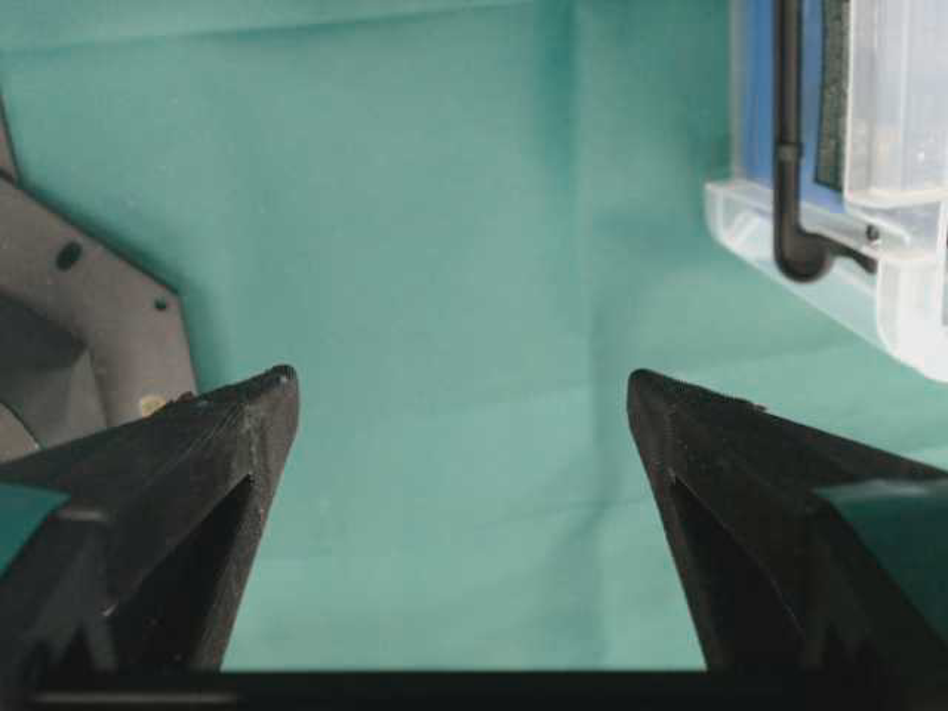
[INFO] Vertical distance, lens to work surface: 15.9 inches
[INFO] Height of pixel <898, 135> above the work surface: 6.2 inches
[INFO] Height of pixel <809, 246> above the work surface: 4.2 inches
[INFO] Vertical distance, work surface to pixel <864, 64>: 5.9 inches
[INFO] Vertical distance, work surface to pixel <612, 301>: 0.0 inches
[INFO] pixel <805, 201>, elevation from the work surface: 3.7 inches
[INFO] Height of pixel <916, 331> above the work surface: 6.3 inches
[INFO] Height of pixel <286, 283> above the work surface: 0.0 inches
